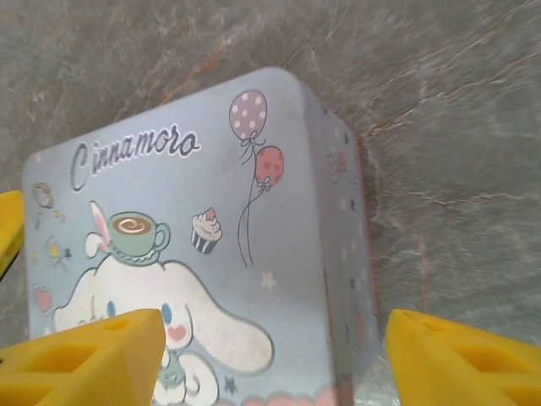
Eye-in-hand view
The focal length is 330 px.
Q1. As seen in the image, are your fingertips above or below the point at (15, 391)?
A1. The fingertips appear above the point at (15, 391) in the image.

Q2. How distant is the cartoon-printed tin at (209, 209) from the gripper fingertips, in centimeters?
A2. It measures 4.8 centimeters.

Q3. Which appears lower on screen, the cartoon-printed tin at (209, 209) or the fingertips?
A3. In the frame, the fingertips appear lower than the cartoon-printed tin at (209, 209).

